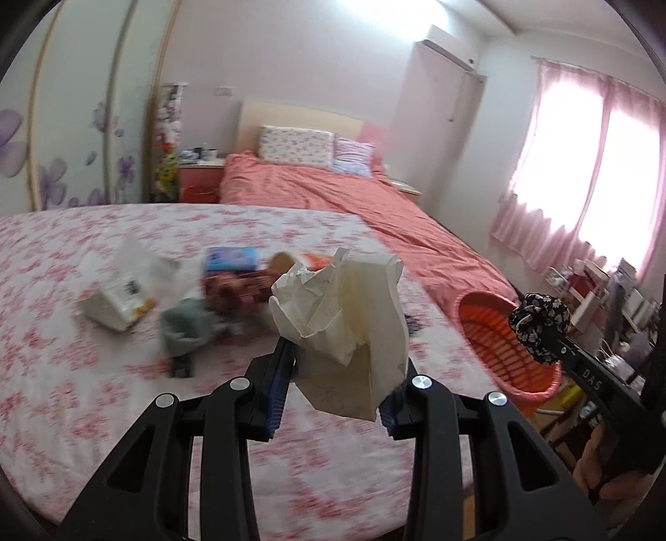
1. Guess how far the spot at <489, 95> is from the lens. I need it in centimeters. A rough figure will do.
220cm
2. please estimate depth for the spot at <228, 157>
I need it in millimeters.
1885mm
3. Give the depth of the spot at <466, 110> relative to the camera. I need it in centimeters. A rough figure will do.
253cm
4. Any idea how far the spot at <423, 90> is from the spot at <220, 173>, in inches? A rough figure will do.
94in
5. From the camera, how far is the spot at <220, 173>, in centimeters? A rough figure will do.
186cm
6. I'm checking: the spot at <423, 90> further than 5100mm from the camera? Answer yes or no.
no
